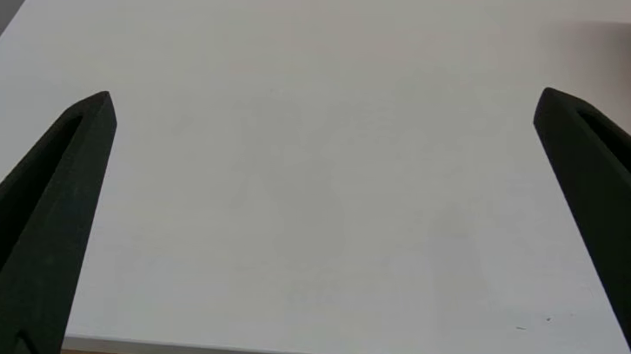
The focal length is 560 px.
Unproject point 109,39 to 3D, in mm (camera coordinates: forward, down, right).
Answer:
(412, -104, -156)

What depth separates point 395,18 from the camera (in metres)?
0.452

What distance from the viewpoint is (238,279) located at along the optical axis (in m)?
0.297

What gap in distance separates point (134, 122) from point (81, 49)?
91 millimetres

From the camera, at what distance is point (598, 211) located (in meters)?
0.103

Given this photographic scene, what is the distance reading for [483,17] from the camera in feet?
1.518

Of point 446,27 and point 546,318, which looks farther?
point 446,27

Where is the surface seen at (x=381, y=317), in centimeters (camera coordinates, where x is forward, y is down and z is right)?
(29.0, 7.0, 3.3)

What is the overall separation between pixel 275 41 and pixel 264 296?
21.1cm

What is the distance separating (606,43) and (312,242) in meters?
0.307

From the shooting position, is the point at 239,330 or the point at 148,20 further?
the point at 148,20

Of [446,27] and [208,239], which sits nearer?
[208,239]

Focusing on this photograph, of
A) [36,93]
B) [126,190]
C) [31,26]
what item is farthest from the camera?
[31,26]

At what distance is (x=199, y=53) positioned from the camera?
1.341ft

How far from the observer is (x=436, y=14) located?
0.460m

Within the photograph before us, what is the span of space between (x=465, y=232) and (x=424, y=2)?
0.231 m

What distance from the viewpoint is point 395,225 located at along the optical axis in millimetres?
326

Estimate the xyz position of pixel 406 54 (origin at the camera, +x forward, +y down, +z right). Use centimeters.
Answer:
(42.5, -9.4, 6.9)

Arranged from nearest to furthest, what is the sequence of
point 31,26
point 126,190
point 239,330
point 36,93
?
point 239,330
point 126,190
point 36,93
point 31,26

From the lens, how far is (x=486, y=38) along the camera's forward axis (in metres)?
0.445

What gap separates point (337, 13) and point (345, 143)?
0.144 meters

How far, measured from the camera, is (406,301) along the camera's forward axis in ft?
0.977

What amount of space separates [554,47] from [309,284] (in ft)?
0.943
